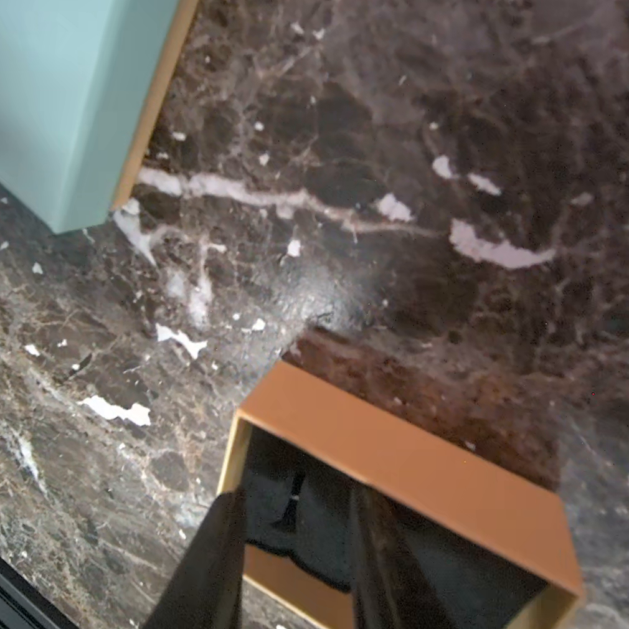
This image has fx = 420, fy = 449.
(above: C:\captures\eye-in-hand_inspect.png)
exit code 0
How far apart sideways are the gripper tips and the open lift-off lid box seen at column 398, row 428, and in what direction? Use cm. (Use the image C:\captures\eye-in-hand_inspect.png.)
right by 2.7
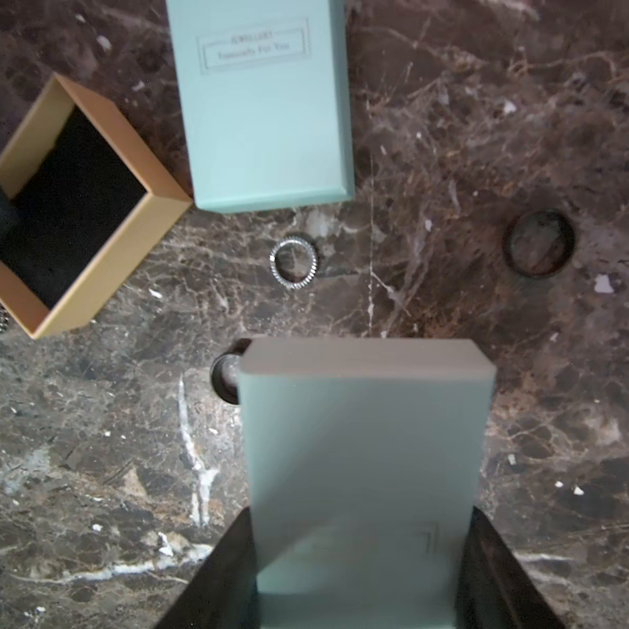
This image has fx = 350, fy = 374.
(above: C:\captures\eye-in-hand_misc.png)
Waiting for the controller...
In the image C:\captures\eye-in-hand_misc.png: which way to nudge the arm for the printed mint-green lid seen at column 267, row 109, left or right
left
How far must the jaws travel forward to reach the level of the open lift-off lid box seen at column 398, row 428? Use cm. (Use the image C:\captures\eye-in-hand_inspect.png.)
1.7
